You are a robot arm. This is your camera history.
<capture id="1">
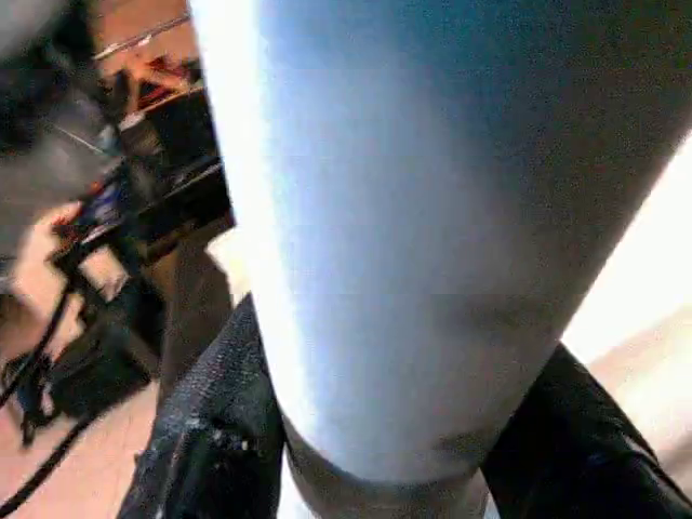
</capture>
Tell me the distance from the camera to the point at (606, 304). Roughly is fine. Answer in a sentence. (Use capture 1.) Its depth is about 26 cm.
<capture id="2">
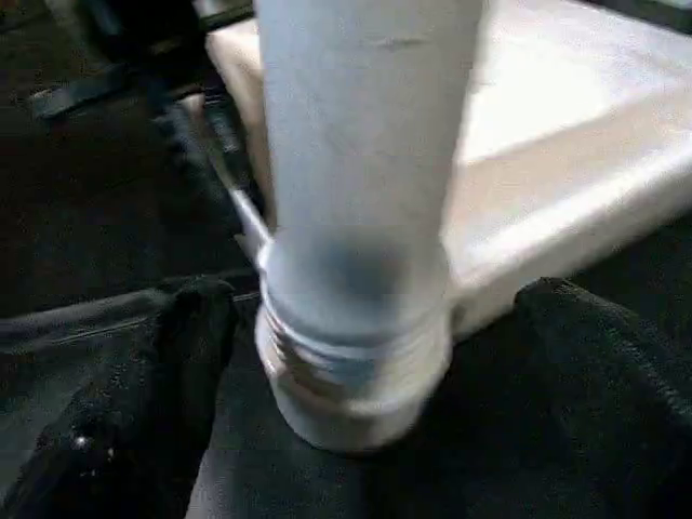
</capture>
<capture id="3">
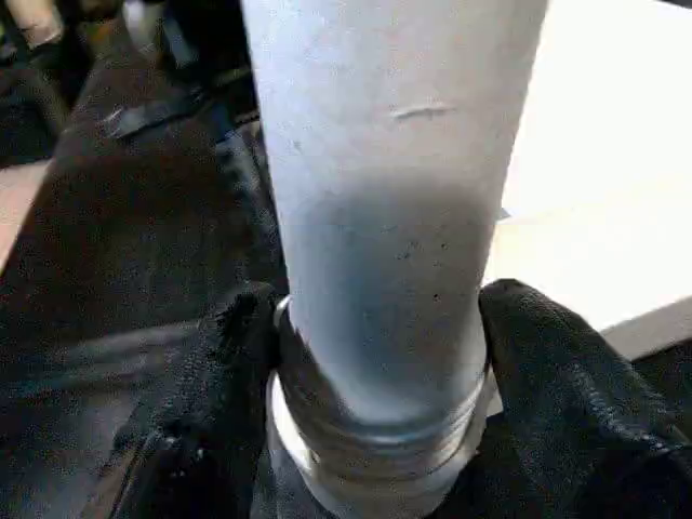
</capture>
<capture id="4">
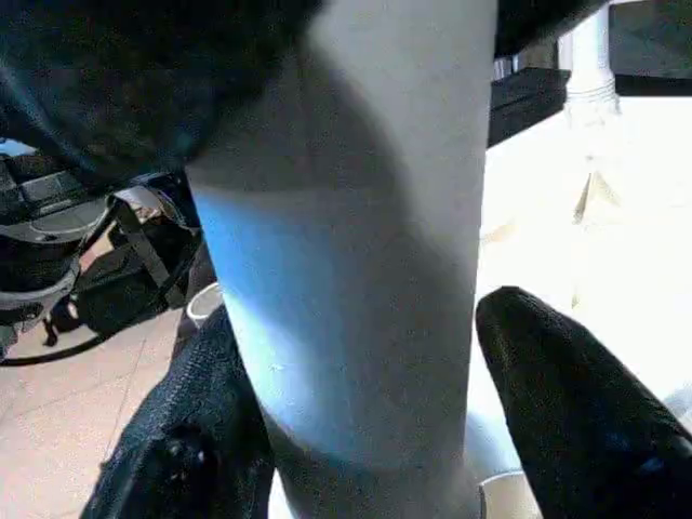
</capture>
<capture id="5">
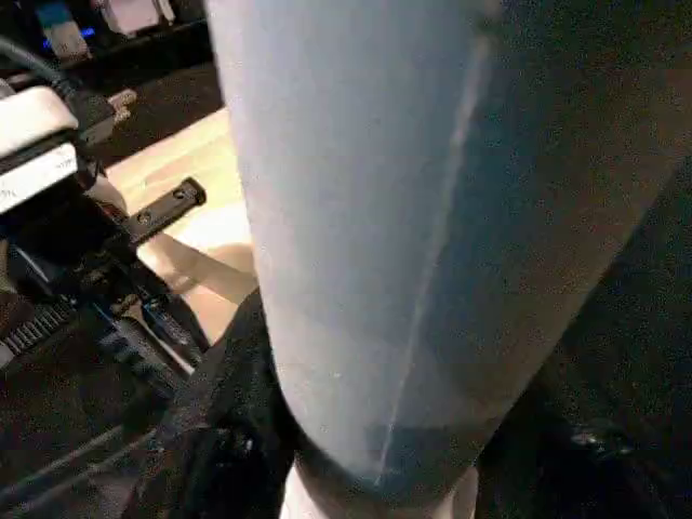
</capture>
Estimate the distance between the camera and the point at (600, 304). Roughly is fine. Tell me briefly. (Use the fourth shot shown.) Approximately 29 cm.
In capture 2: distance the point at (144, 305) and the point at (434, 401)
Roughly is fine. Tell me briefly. Around 13 cm.
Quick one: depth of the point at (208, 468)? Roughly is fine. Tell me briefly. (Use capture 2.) Approximately 14 cm.
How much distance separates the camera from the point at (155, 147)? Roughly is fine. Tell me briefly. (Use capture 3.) Looks like 31 cm.
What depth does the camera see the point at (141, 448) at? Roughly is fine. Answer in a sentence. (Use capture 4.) The point at (141, 448) sits about 6 cm away.
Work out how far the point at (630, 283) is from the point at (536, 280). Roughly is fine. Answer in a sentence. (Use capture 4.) I'd say 6 cm.
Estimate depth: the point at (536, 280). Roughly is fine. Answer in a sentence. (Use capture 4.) It's roughly 32 cm from the lens.
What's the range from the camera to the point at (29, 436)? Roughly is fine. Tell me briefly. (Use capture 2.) About 15 cm.
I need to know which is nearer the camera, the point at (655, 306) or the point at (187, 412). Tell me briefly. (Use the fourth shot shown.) Should be the point at (187, 412).
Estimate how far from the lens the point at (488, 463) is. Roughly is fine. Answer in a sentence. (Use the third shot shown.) I'd estimate 14 cm.
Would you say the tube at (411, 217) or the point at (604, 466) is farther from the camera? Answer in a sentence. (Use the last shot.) The point at (604, 466) is farther.
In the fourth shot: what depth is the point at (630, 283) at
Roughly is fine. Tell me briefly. 30 cm, roughly.
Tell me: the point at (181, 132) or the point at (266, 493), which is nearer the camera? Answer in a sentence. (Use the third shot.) The closer one is the point at (266, 493).
